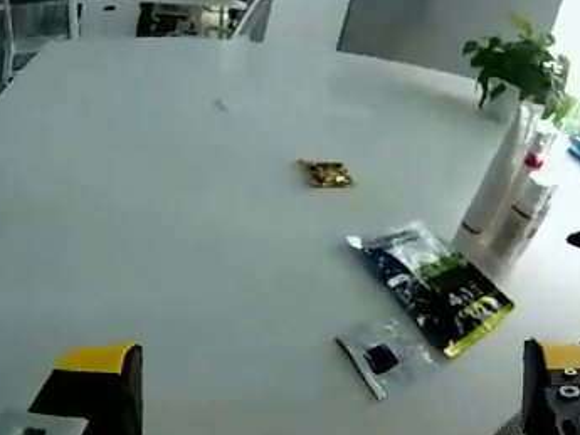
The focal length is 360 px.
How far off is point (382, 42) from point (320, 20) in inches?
30.71

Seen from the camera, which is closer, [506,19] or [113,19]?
[113,19]

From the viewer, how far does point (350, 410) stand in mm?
221

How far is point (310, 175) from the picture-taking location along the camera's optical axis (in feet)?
1.51

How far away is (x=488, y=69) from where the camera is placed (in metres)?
0.92

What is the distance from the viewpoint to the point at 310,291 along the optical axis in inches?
12.09

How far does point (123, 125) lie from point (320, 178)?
0.998 feet

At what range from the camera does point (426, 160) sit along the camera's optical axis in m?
0.58

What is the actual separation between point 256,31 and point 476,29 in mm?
1862

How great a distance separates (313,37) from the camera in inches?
113.19

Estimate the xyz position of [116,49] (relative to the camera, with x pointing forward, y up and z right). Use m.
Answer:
(0.813, 0.441, -0.488)

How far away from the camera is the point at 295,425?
207 millimetres

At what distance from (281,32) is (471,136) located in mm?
2459

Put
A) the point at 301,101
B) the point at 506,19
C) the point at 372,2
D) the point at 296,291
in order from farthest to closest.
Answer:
the point at 372,2 → the point at 506,19 → the point at 301,101 → the point at 296,291

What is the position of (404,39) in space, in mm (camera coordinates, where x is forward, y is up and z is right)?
(2959, 1692, 1066)

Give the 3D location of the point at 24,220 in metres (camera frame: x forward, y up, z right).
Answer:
(0.293, -0.011, -0.276)

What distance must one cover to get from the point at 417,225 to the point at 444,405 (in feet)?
0.76

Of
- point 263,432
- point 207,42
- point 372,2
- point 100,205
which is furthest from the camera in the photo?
point 372,2

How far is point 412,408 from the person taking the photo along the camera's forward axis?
0.22 meters

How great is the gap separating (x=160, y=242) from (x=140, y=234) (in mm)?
24

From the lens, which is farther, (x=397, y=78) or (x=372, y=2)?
(x=372, y=2)

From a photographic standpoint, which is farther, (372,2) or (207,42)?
(372,2)

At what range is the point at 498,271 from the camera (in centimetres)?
36.5
